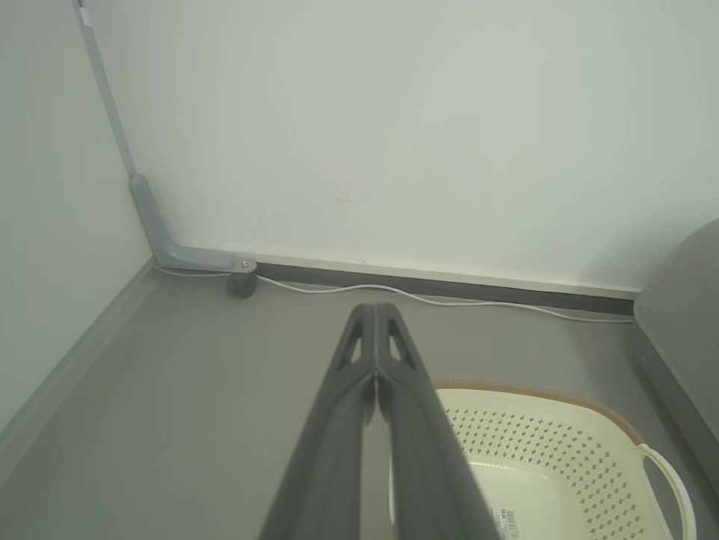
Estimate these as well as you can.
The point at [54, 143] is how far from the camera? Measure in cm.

52.7 centimeters

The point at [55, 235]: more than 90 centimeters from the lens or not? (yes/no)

no

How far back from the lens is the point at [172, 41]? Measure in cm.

58.5 centimeters

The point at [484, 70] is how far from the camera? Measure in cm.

55.5 centimeters

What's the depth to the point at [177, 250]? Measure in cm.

78.4 centimeters

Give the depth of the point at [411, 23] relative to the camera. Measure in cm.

53.2 centimeters

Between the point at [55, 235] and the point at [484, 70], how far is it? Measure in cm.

68.2 centimeters

